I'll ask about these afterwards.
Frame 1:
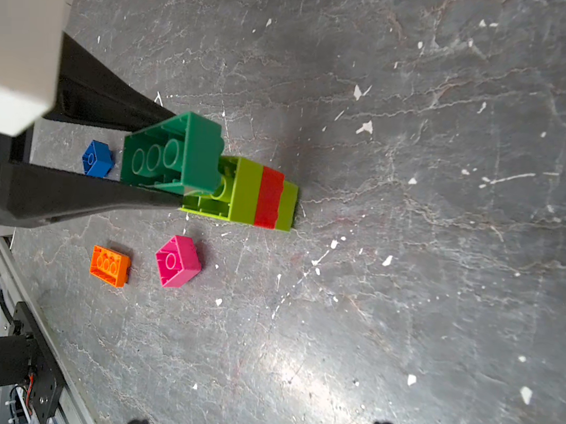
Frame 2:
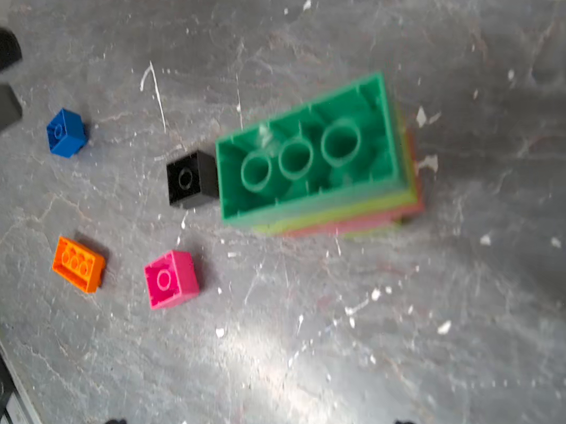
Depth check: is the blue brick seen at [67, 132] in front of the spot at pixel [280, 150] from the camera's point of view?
No.
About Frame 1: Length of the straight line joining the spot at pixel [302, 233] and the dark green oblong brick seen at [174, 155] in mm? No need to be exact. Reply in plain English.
I'd say 112 mm.
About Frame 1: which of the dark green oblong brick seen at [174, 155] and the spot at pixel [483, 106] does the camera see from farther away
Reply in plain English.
the spot at pixel [483, 106]
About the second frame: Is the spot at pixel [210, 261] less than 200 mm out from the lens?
No.
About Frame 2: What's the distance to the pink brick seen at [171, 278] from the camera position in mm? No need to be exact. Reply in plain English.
Somewhere near 248 mm.
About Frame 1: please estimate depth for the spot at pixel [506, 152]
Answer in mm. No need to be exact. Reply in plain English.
Maybe 188 mm.
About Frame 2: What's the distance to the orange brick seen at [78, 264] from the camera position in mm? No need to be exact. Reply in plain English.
Roughly 319 mm.
